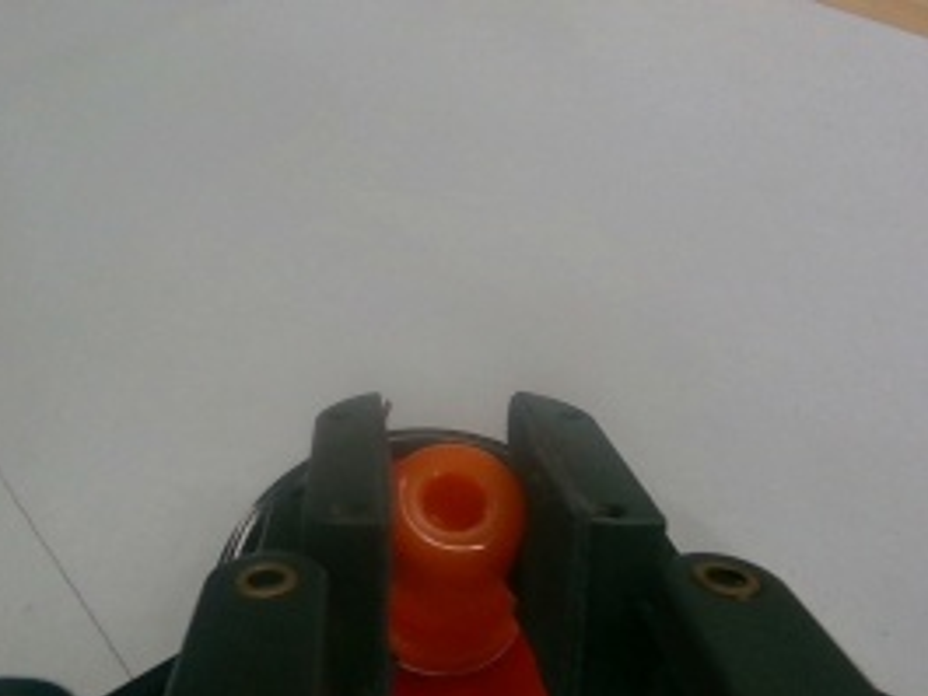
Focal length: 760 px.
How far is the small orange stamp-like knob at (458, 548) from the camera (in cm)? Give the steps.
Physical size ≈ 2.8 cm
Edges: (458, 445), (458, 669)
Size in pixels = 669 − 445 = 224 px
Depth = focal length × physical size ÷ size in pixels = 760 × 2.8 ÷ 224 = 9.5 cm
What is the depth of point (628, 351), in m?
0.167
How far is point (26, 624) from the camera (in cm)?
13.4
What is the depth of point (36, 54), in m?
0.260
